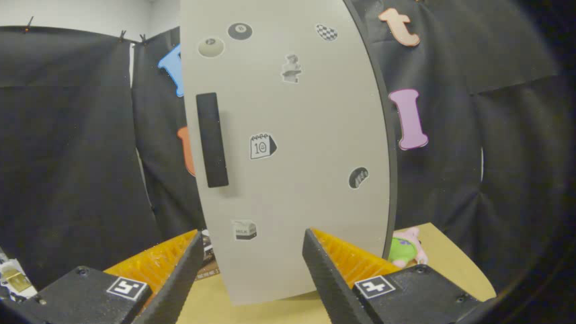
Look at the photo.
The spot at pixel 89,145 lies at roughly 62.6 centimeters from the camera.
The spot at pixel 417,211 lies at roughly 85.3 centimeters from the camera.
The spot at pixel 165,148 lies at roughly 87.6 centimeters from the camera.
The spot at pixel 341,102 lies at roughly 21.5 centimeters from the camera.
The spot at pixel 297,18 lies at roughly 19.4 centimeters from the camera.
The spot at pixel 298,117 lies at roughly 20.4 centimeters from the camera.
